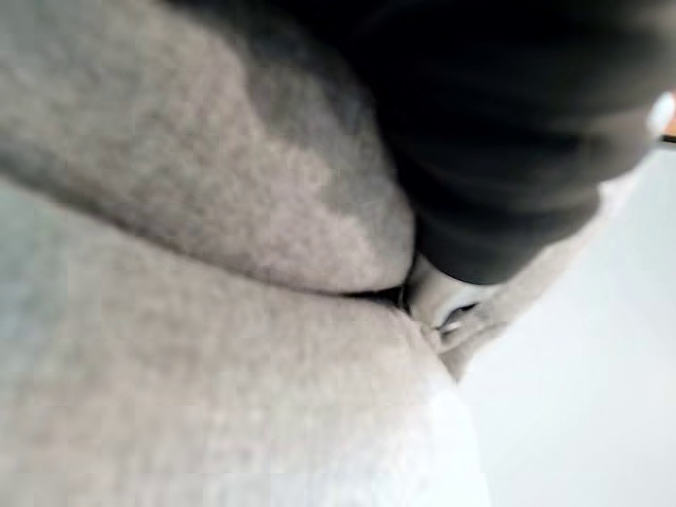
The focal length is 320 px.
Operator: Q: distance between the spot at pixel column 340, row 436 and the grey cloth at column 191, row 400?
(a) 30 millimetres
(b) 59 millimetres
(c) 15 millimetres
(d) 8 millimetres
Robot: a
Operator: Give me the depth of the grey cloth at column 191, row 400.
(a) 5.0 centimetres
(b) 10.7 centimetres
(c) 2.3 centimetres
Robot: a
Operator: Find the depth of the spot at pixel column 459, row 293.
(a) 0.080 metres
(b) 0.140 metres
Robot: a
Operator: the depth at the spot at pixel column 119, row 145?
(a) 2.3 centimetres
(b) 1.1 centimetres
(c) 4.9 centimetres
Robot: c
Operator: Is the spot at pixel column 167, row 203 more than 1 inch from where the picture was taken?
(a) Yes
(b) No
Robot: a
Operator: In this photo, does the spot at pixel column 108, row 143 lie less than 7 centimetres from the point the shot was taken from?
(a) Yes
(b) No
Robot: a
